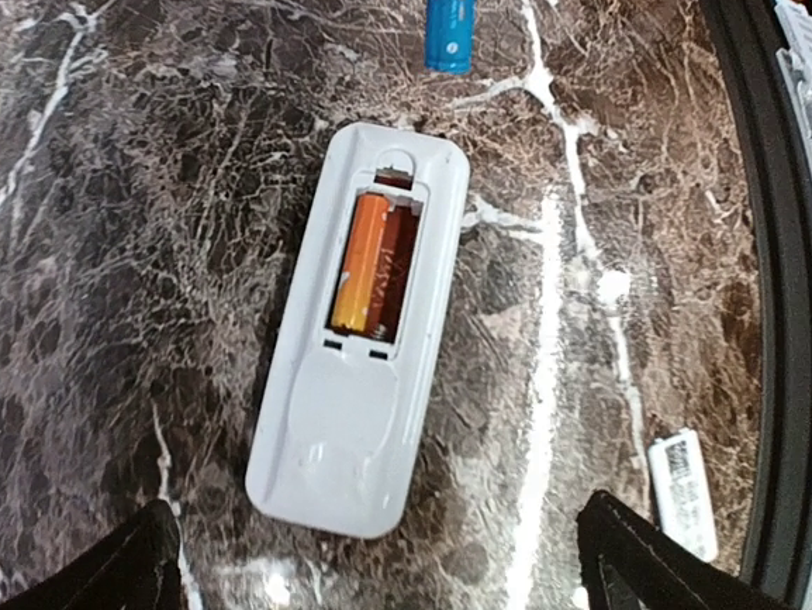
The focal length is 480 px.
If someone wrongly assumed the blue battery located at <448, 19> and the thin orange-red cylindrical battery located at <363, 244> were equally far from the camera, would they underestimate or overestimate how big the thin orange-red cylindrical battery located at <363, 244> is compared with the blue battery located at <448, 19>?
underestimate
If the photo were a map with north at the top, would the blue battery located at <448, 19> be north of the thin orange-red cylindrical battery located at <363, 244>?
yes
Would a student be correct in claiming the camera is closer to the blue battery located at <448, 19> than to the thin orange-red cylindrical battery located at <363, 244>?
yes
